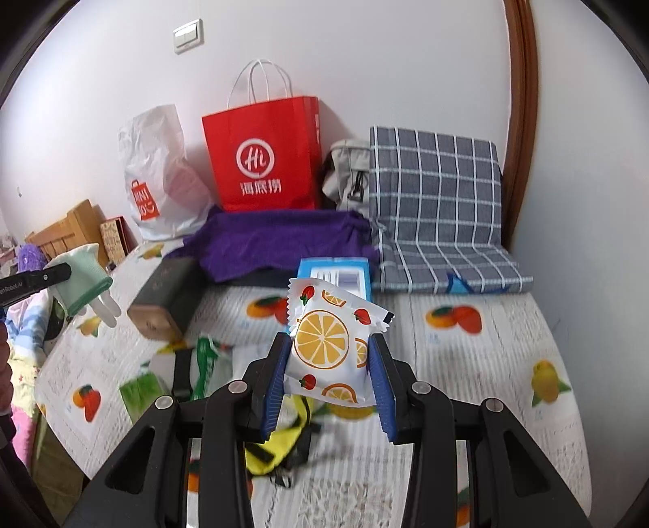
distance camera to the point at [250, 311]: 33.9 cm.
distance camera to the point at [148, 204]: 44.4 cm.
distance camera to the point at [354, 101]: 45.6 cm.
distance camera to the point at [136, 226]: 72.6 cm.
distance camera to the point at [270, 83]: 43.4 cm.
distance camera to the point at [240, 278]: 36.4 cm.
